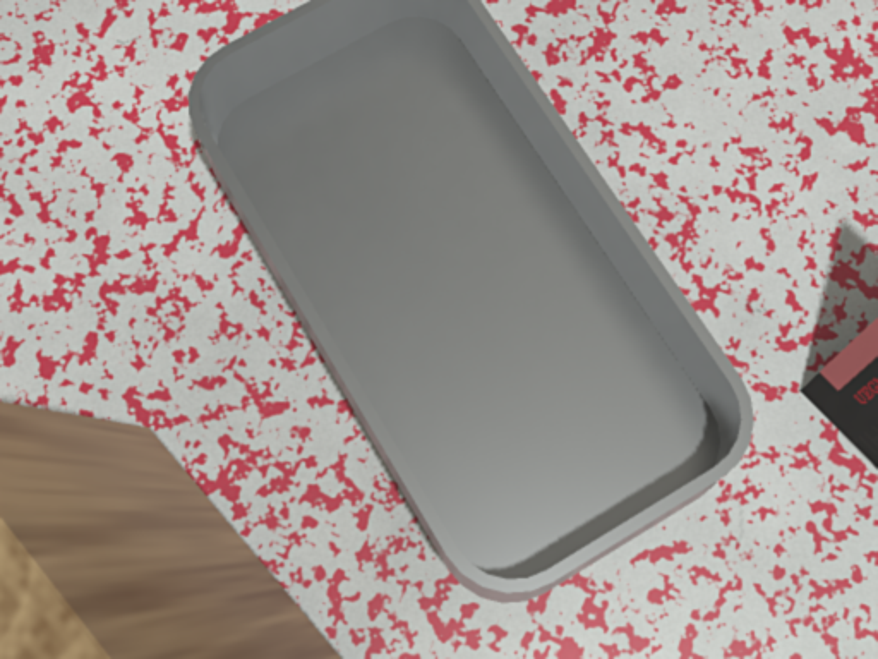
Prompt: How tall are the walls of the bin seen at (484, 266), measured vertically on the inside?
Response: ~20 millimeters

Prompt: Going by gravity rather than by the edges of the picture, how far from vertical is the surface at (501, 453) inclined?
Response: ~90°

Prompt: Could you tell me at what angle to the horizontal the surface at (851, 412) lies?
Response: ~71°

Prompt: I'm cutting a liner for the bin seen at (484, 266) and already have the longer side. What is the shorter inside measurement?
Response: ~60 millimeters

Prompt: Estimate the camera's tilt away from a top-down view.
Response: ~17°

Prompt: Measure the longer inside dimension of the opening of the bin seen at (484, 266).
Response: ~122 millimeters

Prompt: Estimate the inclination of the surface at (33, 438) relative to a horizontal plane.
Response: ~78°

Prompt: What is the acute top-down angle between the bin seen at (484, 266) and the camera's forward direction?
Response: ~28°

